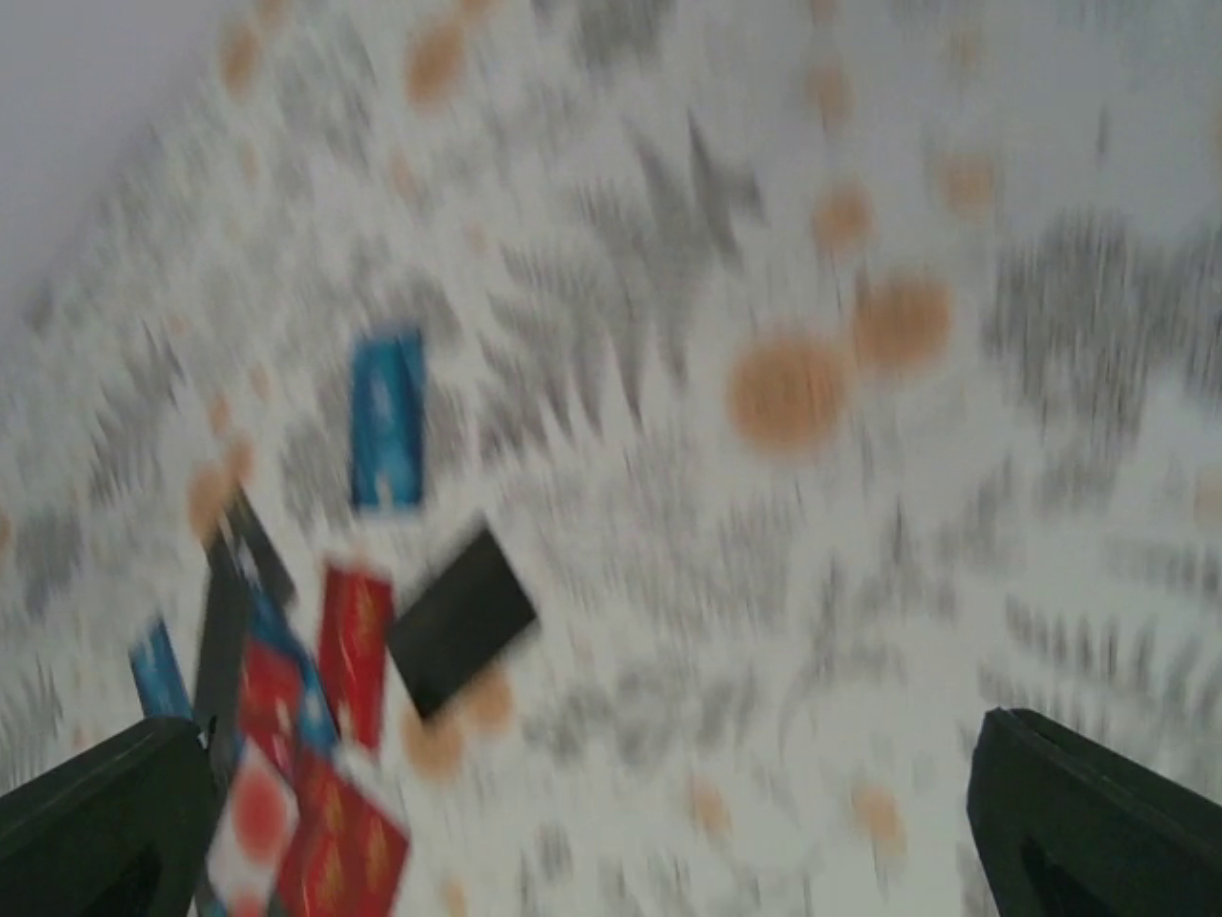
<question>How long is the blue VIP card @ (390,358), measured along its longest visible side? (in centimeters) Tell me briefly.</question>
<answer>End to end, the blue VIP card @ (390,358) spans about 8.2cm.</answer>
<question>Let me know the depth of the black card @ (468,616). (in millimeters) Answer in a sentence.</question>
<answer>The estimated depth of the black card @ (468,616) from the camera is 347mm.</answer>
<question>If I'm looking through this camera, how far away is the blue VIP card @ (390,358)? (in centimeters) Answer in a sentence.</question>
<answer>Along the camera's viewing axis, the blue VIP card @ (390,358) is 38.6cm out.</answer>
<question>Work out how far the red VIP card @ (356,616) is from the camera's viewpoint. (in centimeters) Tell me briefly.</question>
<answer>The red VIP card @ (356,616) is at a depth of 39.3cm.</answer>
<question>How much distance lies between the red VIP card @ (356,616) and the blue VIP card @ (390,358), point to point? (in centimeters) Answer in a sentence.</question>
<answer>The actual distance between the red VIP card @ (356,616) and the blue VIP card @ (390,358) is close to 12.4cm.</answer>
